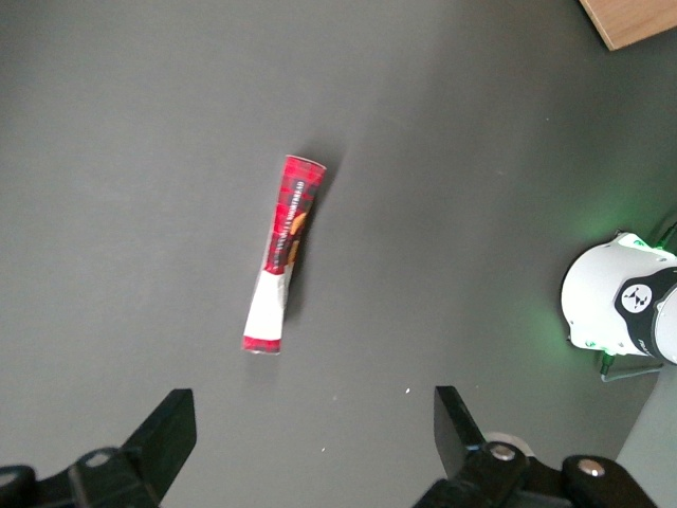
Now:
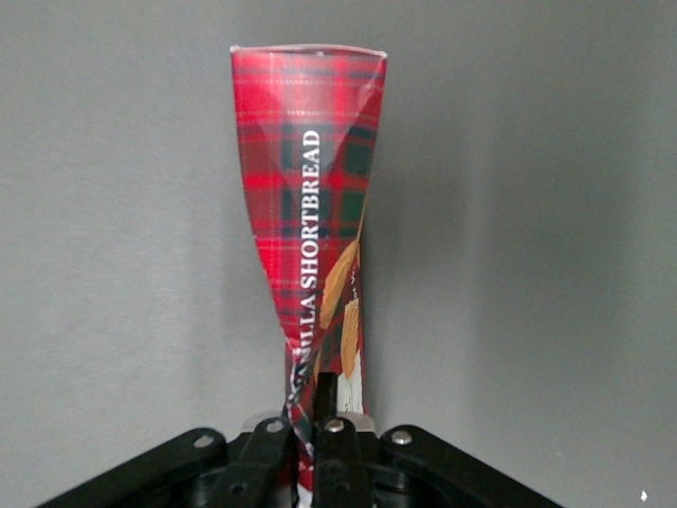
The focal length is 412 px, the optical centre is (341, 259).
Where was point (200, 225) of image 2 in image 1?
[237, 186]
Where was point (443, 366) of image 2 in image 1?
[324, 286]
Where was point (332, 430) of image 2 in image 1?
on the gripper
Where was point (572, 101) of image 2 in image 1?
[420, 186]
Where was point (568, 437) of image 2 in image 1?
[375, 344]
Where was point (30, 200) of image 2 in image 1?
[174, 154]
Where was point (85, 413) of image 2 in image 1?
[163, 248]
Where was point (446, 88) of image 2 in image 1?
[362, 162]
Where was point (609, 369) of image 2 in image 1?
[406, 319]
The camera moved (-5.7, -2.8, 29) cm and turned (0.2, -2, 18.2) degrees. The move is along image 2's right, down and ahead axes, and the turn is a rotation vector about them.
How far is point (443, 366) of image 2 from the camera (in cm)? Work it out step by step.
Match in image 1: (324, 286)
Lens distortion: small
Without the rotation = (324, 286) rotated by (-0.2, 2, -18.2) degrees = (348, 289)
Disparity in x = 348 − 443 = -95 px
Pixels from centre = 348 − 341 = 7 px
Depth = (focal length × move right − pixels from centre × move ahead) / disparity = (412 × (-5.7) − 7 × 29) / (-95) = (-2348.4 − 203) / (-95) = -2551.4 / (-95) = 26.9 cm
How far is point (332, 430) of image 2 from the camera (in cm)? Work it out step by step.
Match in image 1: it moves with the camera, so can't triangulate
Estimated depth ≈ 11.4 cm
